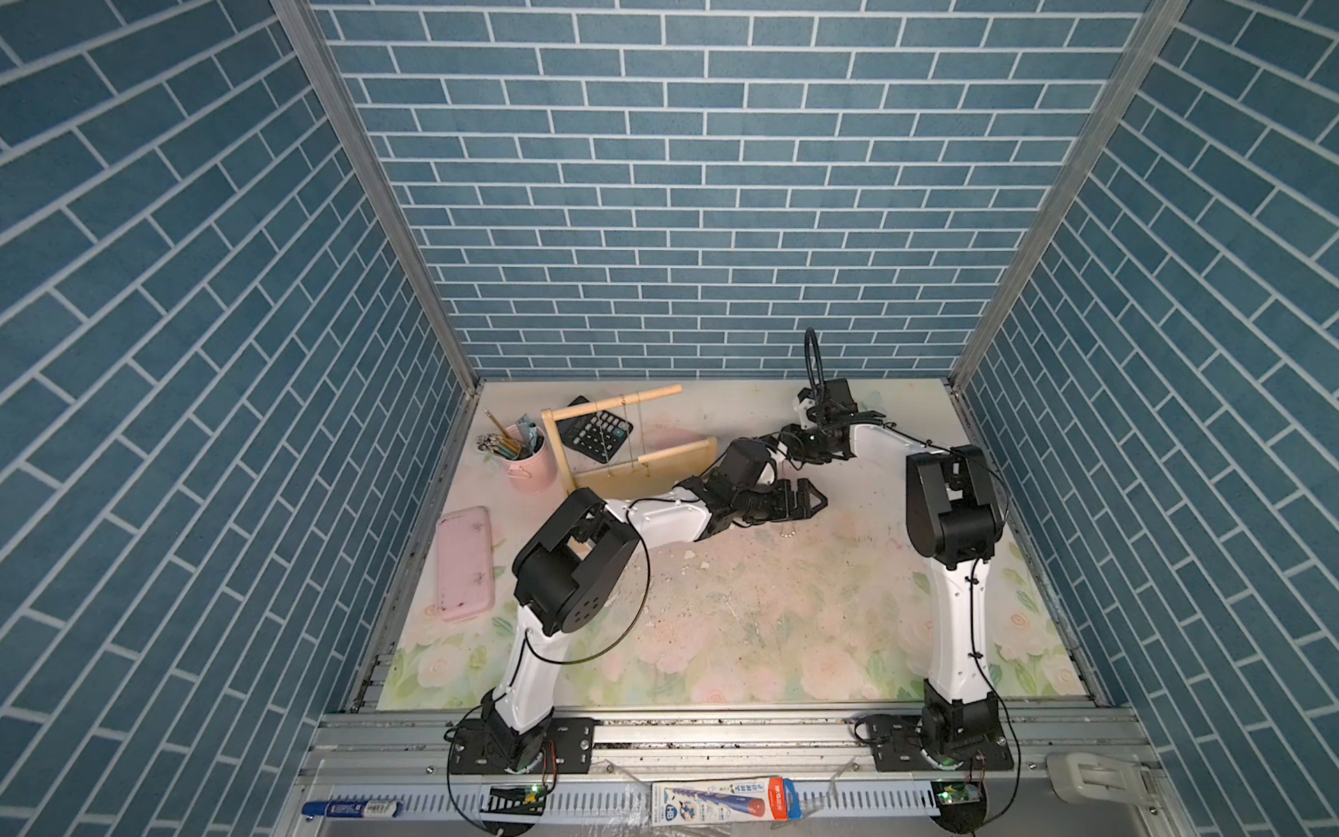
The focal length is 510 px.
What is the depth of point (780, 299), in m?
1.09
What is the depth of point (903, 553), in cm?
96.3
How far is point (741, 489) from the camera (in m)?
0.76
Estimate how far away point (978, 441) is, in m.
1.18
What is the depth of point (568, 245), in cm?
99.5
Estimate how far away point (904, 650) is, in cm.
84.7
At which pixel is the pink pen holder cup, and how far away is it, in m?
(536, 473), 0.981 m
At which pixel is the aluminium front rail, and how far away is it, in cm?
(411, 774), 74.1 cm
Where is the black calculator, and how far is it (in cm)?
(598, 436), 109.6 cm
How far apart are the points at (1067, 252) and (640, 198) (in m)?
0.78
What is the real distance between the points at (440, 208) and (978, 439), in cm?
122.9
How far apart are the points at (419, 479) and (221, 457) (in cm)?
45.5
